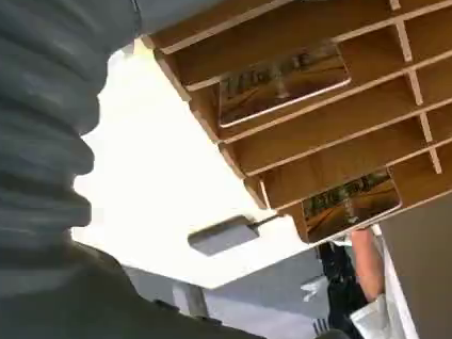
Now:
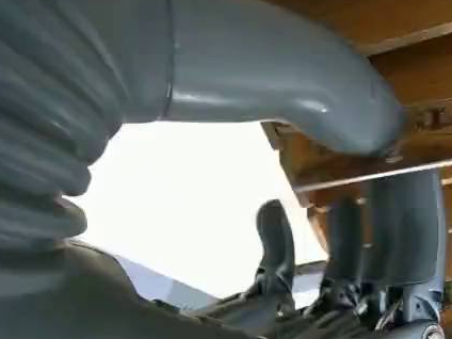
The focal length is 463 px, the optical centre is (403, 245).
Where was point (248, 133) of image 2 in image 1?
[149, 103]
